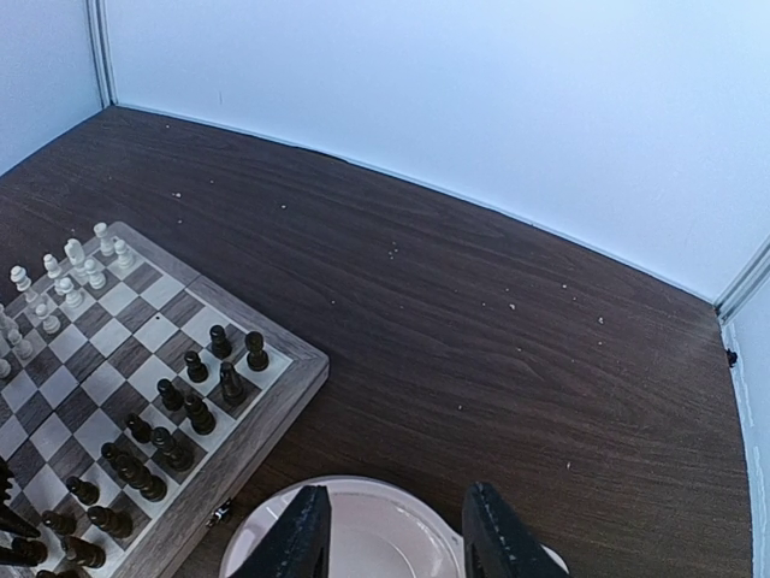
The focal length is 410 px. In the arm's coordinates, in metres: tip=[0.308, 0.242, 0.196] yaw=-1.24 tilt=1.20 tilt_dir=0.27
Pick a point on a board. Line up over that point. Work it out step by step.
Board: pixel (67, 397)
Where the gripper would land: (359, 567)
Offset right in the image ≈ -0.229 m
Offset up in the image ≈ 0.080 m
Image right, in the arm's axes = (cos(yaw), sin(yaw)) = (cos(-1.24), sin(-1.24)) = (0.325, -0.946)
Image up, in the arm's axes = (-sin(yaw), cos(yaw)) = (0.946, 0.325)
Move = offset right × image right + offset up × image up = -0.229 × (0.325, -0.946) + 0.080 × (0.946, 0.325) = (0.001, 0.243) m
Target = tip + move = (0.308, 0.242) + (0.001, 0.243) = (0.309, 0.485) m
Distance to move = √(0.001² + 0.243²) = 0.243 m
Lined up to begin with (within 0.02 m)? 0.243 ≥ 0.02, so no
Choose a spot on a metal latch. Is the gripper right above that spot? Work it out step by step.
Metal latch: pixel (223, 512)
Where the gripper would land: (359, 567)
Offset right in the image ≈ -0.091 m
Offset up in the image ≈ 0.026 m
Image right, in the arm's axes = (cos(yaw), sin(yaw)) = (cos(-1.24), sin(-1.24)) = (0.325, -0.946)
Image up, in the arm's axes = (-sin(yaw), cos(yaw)) = (0.946, 0.325)
Move = offset right × image right + offset up × image up = -0.091 × (0.325, -0.946) + 0.026 × (0.946, 0.325) = (-0.005, 0.095) m
Target = tip + move = (0.308, 0.242) + (-0.005, 0.095) = (0.303, 0.337) m
Distance to move = √((-0.005)² + 0.095²) = 0.095 m
Lined up (within 0.02 m)? 0.095 ≥ 0.02, so no
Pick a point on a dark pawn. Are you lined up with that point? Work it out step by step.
Dark pawn: pixel (201, 418)
Where the gripper would land: (359, 567)
Offset right in the image ≈ -0.107 m
Offset up in the image ≈ 0.078 m
Image right, in the arm's axes = (cos(yaw), sin(yaw)) = (cos(-1.24), sin(-1.24)) = (0.325, -0.946)
Image up, in the arm's axes = (-sin(yaw), cos(yaw)) = (0.946, 0.325)
Move = offset right × image right + offset up × image up = -0.107 × (0.325, -0.946) + 0.078 × (0.946, 0.325) = (0.039, 0.127) m
Target = tip + move = (0.308, 0.242) + (0.039, 0.127) = (0.347, 0.369) m
Distance to move = √(0.039² + 0.127²) = 0.133 m
Lined up (within 0.02 m)? 0.133 ≥ 0.02, so no
